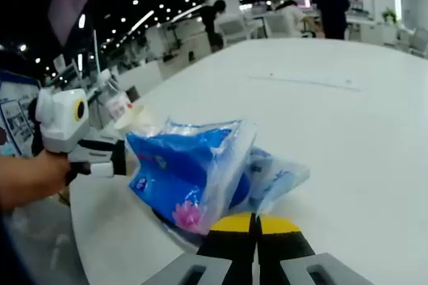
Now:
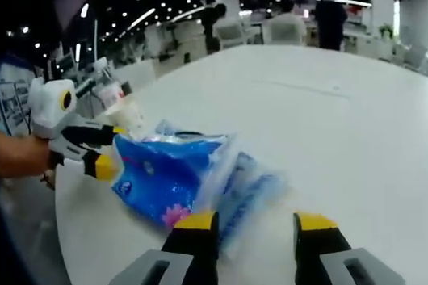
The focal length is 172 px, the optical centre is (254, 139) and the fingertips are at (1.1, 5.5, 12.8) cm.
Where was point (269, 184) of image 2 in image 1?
[285, 181]
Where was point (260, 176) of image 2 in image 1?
[277, 173]
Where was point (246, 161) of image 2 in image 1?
[262, 158]
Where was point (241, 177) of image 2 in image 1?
[259, 177]
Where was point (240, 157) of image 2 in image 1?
[255, 153]
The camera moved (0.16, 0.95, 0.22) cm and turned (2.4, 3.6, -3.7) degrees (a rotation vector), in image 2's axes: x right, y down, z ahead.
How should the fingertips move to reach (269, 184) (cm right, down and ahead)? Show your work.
Match in image 1: (285, 181)
Lens distortion: small
With the camera's turn undone = (285, 181) rotated by (-2.4, -3.6, 3.7) degrees = (271, 190)
Parallax in y = 190 - 184 = 6 px, too small to triangulate
Depth ~ 16.2 cm
Right of the camera = (x - centre x) * depth / focal length = (269 - 254) * 16.2 / 172 = 1.4 cm
Down from the camera = (y - centre y) * depth / focal length = (184 - 139) * 16.2 / 172 = 4.2 cm
Offset = (right, down, depth) - fingertips = (1.4, 4.2, 16.2) - (1.1, 5.5, 12.8) = (0.3, -1.3, 3.4) cm
Between the fingers? no
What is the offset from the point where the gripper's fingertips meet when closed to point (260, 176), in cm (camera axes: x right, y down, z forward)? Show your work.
Match in image 1: (277, 173)
Lens distortion: small
With the camera's turn undone = (277, 173) rotated by (-2.4, -3.6, 3.7) degrees = (264, 181)
Parallax in y = 181 - 176 = 5 px, too small to triangulate
Depth ~ 18.0 cm
Right of the camera = (x - centre x) * depth / focal length = (260 - 254) * 18.0 / 172 = 0.6 cm
Down from the camera = (y - centre y) * depth / focal length = (176 - 139) * 18.0 / 172 = 3.9 cm
Offset = (right, down, depth) - fingertips = (0.6, 3.9, 18.0) - (1.1, 5.5, 12.8) = (-0.5, -1.6, 5.2) cm
Between the fingers? no
